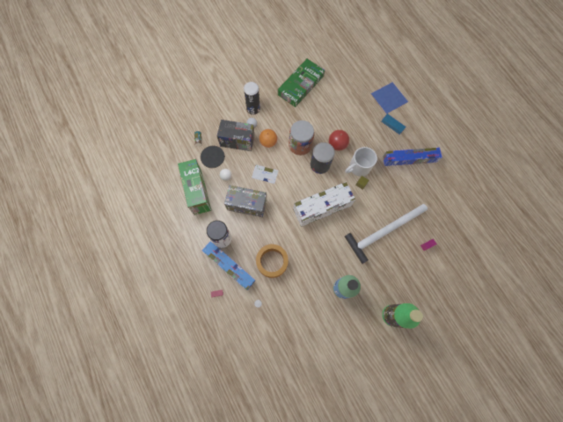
Which would the camera see as farther away: the block seen at 393,124 or the box seen at 229,265?
block
The can seen at 219,234 is how far from the camera in mm? Just the number.
1060
How far is pixel 369,287 from me, looking through this camera in mm? Just the number.
1143
How far into the scene is pixel 347,172, counting from the camera in mm? Just the number.
1227
